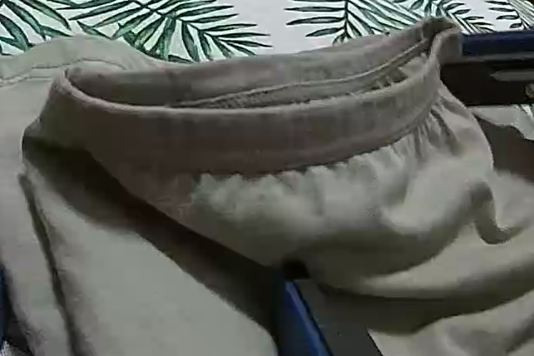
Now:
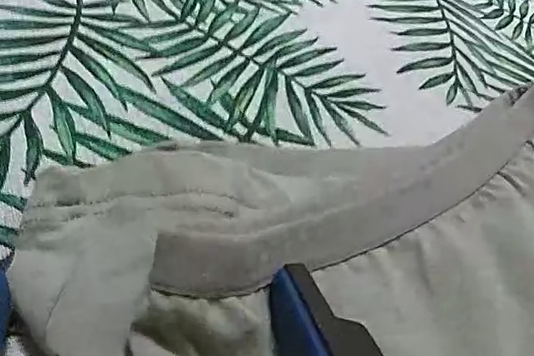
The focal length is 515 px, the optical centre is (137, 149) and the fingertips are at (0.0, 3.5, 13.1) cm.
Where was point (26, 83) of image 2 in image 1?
out of view
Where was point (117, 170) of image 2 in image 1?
[32, 55]
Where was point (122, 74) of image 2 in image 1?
[45, 18]
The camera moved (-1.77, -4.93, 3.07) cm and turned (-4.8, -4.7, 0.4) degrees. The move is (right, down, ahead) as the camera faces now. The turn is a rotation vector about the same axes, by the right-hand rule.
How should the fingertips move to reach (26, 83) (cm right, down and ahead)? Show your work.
Match in image 1: out of view, so can't triangulate
Estimated depth ≈ 18.3 cm
Right of the camera = (x - centre x) * depth / focal length = (26 - 137) * 18.3 / 515 = -3.9 cm
Down from the camera = (y - centre y) * depth / focal length = (83 - 149) * 18.3 / 515 = -2.3 cm
Offset = (right, down, depth) - fingertips = (-3.9, -2.3, 18.3) - (0.0, 3.5, 13.1) = (-3.9, -5.8, 5.2) cm
Would closing now pinch that exact spot? no
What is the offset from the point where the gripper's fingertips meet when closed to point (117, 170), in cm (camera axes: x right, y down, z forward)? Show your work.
Match in image 1: (32, 55)
Lens distortion: small
With the camera's turn undone = (32, 55) rotated by (4.8, 4.7, -0.4) degrees = (73, 12)
Disparity in y = 12 - 170 = -158 px
Pixels from centre = 12 - 149 = -137 px
Depth = (focal length * move down - pixels from centre * move ahead) / disparity = (515 * (-4.93) - (-137) * 3.07) / (-158) = (-2538.95 - (-420.59)) / (-158) = -2118.36 / (-158) = 13.4 cm
Right of the camera = (x - centre x) * depth / focal length = (117 - 137) * 13.4 / 515 = -0.5 cm
Down from the camera = (y - centre y) * depth / focal length = (170 - 149) * 13.4 / 515 = 0.5 cm
Offset = (right, down, depth) - fingertips = (-0.5, 0.5, 13.4) - (0.0, 3.5, 13.1) = (-0.5, -3.0, 0.3) cm
Would closing now pinch that exact spot? no
